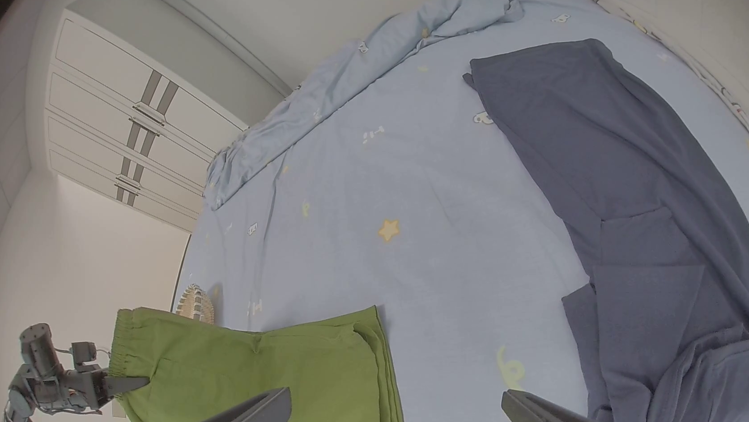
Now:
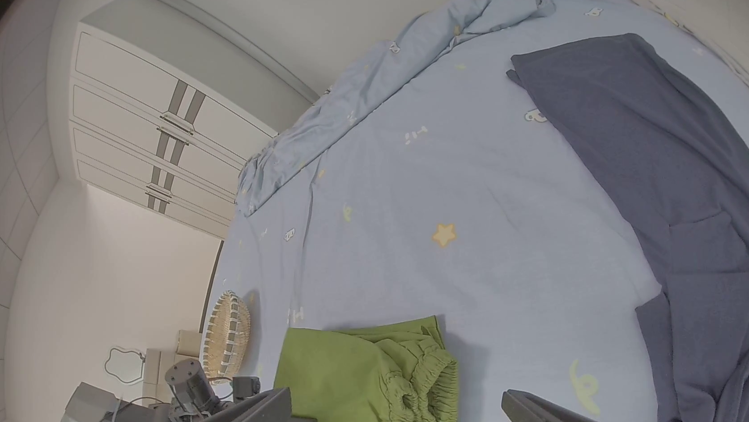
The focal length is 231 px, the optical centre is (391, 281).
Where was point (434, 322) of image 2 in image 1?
[374, 312]
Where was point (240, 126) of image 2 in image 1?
[211, 118]
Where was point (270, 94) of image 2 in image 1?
[243, 87]
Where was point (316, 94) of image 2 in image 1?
[289, 89]
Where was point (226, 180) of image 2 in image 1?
[196, 172]
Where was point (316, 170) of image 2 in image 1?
[281, 166]
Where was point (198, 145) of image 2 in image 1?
[169, 136]
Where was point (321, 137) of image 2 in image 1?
[288, 133]
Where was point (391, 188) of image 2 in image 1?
[346, 185]
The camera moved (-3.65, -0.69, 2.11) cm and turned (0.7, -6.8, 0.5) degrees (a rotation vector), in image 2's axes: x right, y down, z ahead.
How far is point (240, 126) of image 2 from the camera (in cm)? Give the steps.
In image 1: (211, 118)
Lens distortion: too large to triangulate
Estimated depth ≈ 101.3 cm
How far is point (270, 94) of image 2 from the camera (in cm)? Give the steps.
In image 1: (243, 87)
Lens distortion: too large to triangulate
Estimated depth ≈ 107.7 cm
